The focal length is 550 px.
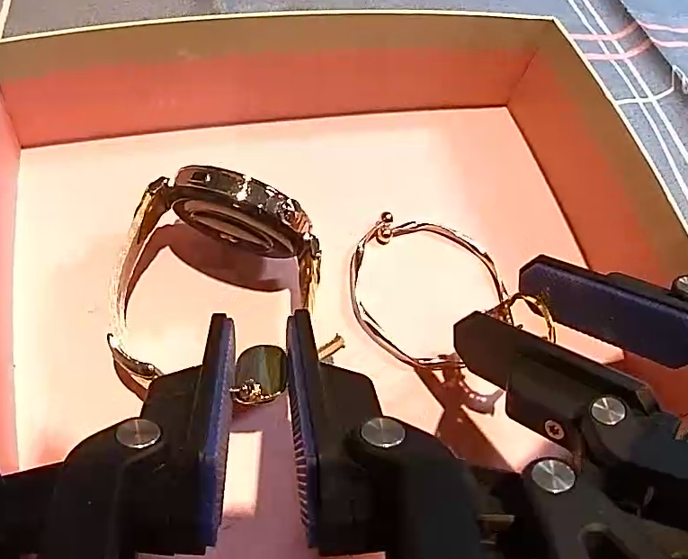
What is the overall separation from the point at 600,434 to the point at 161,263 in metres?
0.13

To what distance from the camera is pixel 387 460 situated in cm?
7.8

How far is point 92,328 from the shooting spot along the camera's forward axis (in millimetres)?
146

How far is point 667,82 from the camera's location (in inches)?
9.78

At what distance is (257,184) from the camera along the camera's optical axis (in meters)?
0.13

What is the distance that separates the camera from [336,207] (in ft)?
0.59

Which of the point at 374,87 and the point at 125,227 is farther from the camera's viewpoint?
the point at 374,87

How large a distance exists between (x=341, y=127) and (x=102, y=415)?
0.416 feet

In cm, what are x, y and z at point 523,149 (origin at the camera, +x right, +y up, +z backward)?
(7.4, 5.0, -21.2)

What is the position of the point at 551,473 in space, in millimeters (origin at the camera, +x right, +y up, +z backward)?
(32, -30, -76)

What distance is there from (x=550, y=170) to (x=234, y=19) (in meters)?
0.13

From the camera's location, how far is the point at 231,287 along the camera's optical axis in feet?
0.53

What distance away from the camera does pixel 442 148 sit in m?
0.20

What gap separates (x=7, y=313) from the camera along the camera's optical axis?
135mm

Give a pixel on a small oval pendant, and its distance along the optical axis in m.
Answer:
(263, 367), 0.129 m

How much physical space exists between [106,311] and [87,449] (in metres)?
0.08

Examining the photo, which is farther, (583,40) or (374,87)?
(583,40)

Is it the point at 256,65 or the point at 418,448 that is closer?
the point at 418,448
